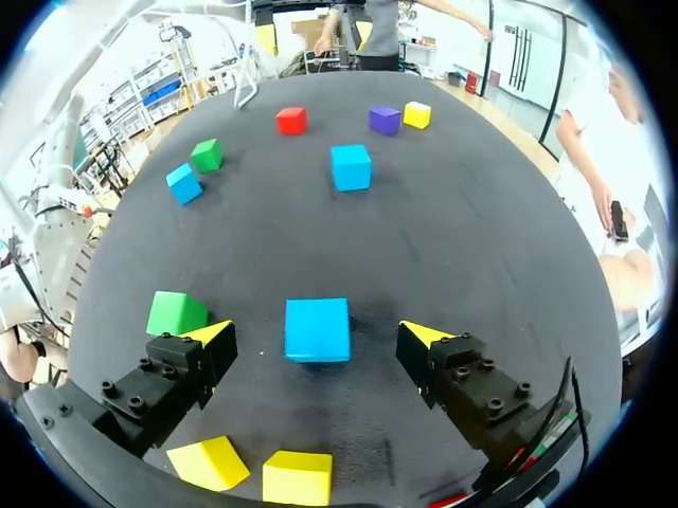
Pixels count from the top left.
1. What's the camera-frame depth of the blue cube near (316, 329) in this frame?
10.1 cm
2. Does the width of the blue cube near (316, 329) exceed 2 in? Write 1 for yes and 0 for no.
0
